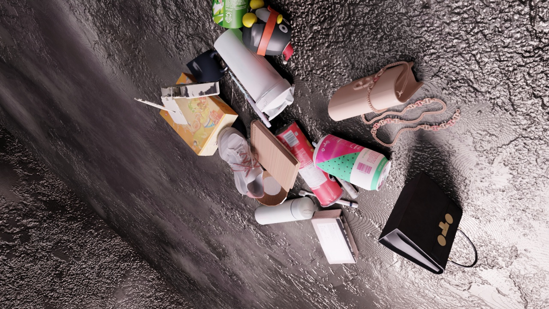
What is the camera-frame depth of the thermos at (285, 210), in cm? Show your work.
Edges: (254, 215), (316, 207)
Actual span across the line of sight ≈ 19.7 cm
Span in the image = √((316 - 254)² + (215 - 207)²) = 63 px
Focal length ≈ 390 px
Distance from the camera = focal length · actual span / span in the image = 390 · 19.7 / 63 = 122.0 cm
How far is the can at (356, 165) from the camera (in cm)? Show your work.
Edges: (315, 147), (387, 177)
Actual span across the line of sight ≈ 18.2 cm
Span in the image = √((387 - 315)² + (177 - 147)²) = 78 px
Distance from the camera = focal length · actual span / span in the image = 390 · 18.2 / 78 = 91.0 cm
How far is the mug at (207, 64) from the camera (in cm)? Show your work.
Edges: (190, 71), (217, 52)
Actual span across the line of sight ≈ 8.7 cm
Span in the image = √((217 - 190)² + (71 - 52)²) = 33 px
Distance from the camera = focal length · actual span / span in the image = 390 · 8.7 / 33 = 102.8 cm
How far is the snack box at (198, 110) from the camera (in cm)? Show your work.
Edges: (176, 82), (231, 125)
Actual span across the line of sight ≈ 19.6 cm
Span in the image = √((231 - 176)² + (125 - 82)²) = 70 px
Distance from the camera = focal length · actual span / span in the image = 390 · 19.6 / 70 = 109.2 cm
